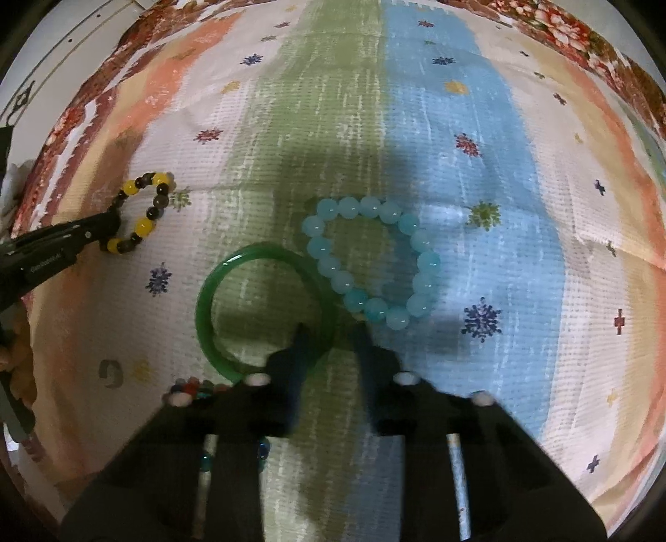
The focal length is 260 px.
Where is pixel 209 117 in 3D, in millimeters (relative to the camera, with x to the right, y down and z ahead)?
(-104, -129, 170)

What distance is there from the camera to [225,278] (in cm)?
13.2

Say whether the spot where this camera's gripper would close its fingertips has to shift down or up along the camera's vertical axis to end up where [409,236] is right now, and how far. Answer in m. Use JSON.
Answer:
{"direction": "up", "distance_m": 0.054}

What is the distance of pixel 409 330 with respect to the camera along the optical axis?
11.8 centimetres

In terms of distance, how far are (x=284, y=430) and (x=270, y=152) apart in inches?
6.05

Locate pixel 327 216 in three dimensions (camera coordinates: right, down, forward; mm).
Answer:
(-3, -29, 136)

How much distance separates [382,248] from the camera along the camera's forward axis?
0.130 m

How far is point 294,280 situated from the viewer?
129 mm

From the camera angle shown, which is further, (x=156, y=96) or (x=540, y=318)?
(x=156, y=96)

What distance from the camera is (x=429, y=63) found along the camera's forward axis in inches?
6.60

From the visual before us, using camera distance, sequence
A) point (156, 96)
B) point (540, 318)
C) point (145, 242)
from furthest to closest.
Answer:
1. point (156, 96)
2. point (145, 242)
3. point (540, 318)

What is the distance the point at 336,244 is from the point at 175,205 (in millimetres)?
115

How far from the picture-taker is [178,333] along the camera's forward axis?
0.127m

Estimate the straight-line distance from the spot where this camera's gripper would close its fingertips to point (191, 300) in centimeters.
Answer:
8.5

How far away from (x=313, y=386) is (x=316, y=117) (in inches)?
6.65

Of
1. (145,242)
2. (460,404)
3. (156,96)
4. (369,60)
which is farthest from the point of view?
(156,96)

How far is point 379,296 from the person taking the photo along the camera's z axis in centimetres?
12.4

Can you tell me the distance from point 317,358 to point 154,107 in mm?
304

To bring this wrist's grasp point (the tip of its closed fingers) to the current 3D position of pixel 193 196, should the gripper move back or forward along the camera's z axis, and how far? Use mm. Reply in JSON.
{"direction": "forward", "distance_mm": 20}

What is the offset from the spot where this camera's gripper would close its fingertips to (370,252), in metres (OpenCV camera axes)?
(0.018, -0.046, 0.000)

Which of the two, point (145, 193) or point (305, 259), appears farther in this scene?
point (145, 193)

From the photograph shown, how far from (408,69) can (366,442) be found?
0.273m

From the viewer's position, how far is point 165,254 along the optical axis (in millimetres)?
140

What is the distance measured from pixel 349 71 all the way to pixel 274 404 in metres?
0.234

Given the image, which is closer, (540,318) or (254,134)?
(540,318)

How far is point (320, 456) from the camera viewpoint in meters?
0.105

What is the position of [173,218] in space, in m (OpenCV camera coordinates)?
(-0.108, -0.035, 0.146)
